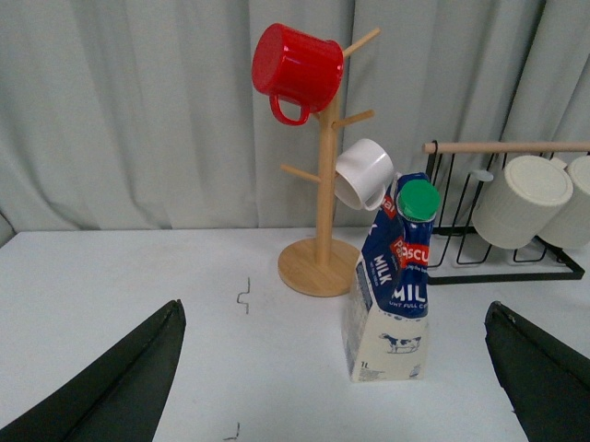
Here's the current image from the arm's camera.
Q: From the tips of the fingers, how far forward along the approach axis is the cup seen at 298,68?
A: 28.3 centimetres.
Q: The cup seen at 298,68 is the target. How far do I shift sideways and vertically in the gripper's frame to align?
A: Left: 0.5 centimetres and up: 2.7 centimetres.
